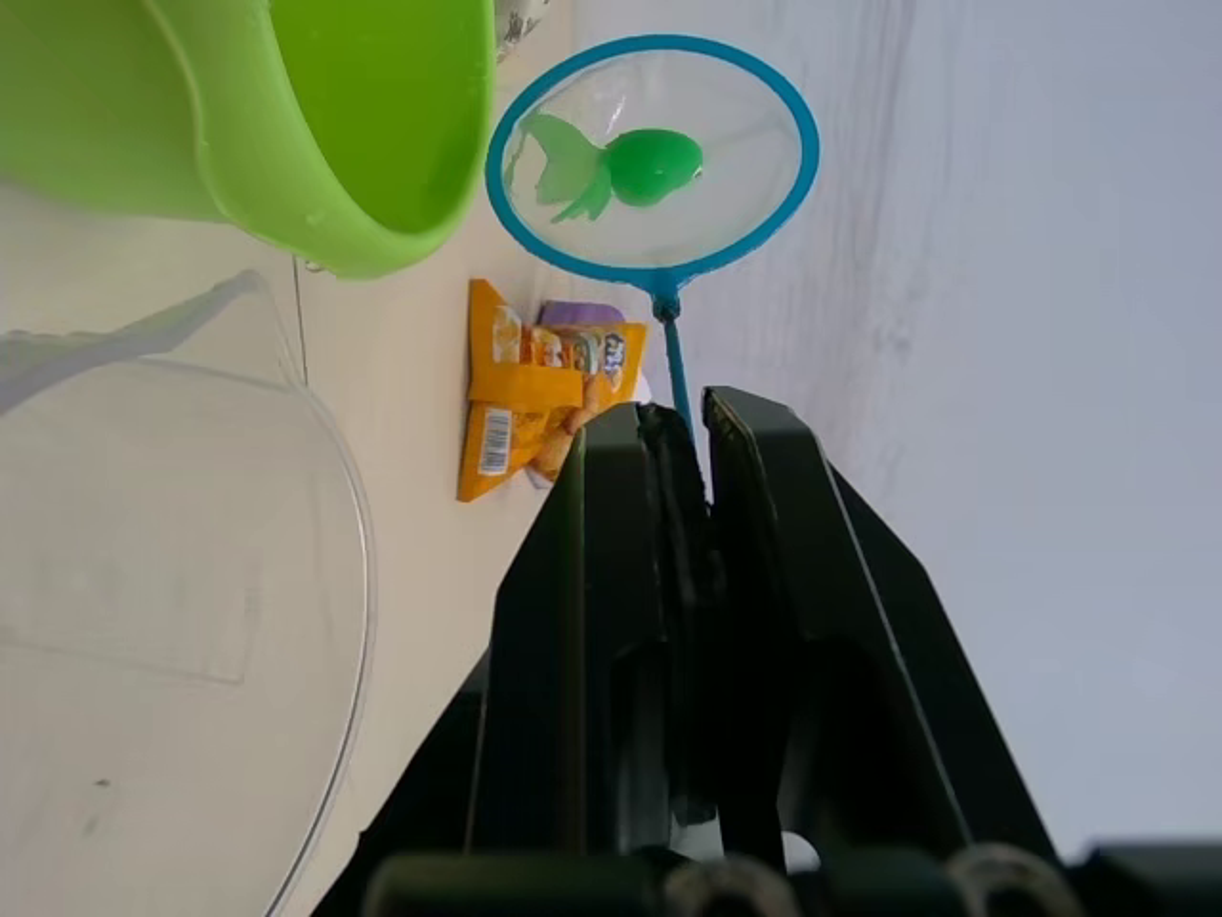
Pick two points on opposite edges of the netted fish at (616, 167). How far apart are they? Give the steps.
Real size ≈ 3.7 cm
Endpoints: (545, 167), (701, 167)
Size in the image = 701 − 545 = 156 px
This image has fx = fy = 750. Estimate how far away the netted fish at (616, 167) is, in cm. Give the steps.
Depth = focal length × real size ÷ size in the image = 750 × 3.7 ÷ 156 = 17.8 cm
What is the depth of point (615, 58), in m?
0.188
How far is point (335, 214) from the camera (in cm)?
15.8
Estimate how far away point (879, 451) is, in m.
0.720
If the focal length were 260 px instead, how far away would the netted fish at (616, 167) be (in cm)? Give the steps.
Depth = focal length × real size ÷ size in the image = 260 × 3.7 ÷ 156 = 6.2 cm
